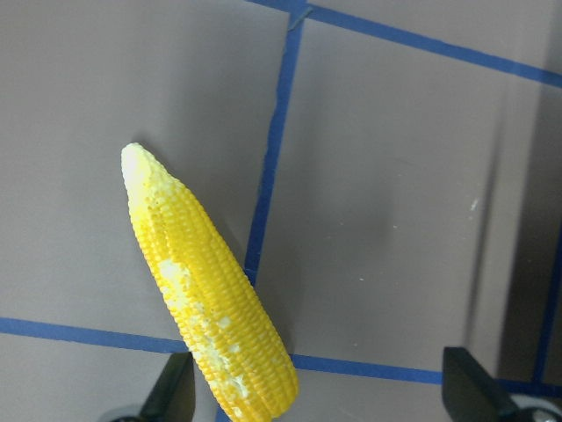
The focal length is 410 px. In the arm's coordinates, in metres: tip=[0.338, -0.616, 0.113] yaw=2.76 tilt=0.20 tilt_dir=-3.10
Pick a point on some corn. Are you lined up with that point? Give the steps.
Corn: pixel (226, 330)
Spot straight below the gripper: (269, 290)
Error right in the image ≈ -0.031 m
Error up in the image ≈ -0.010 m
Image right, in the arm's axes = (cos(yaw), sin(yaw)) = (cos(2.76), sin(2.76)) = (-0.928, 0.372)
Image up, in the arm's axes = (-sin(yaw), cos(yaw)) = (-0.372, -0.928)
Move = error right * image right + error up * image up = -0.031 * (-0.928, 0.372) + (-0.010) * (-0.372, -0.928) = (0.032, -0.002) m
Goal = tip + move = (0.338, -0.616) + (0.032, -0.002) = (0.370, -0.618) m
Length of the move = sqrt(0.032^2 + (-0.002)^2) = 0.032 m
Lined up (within 0.02 m)? 0.032 >= 0.02, so no
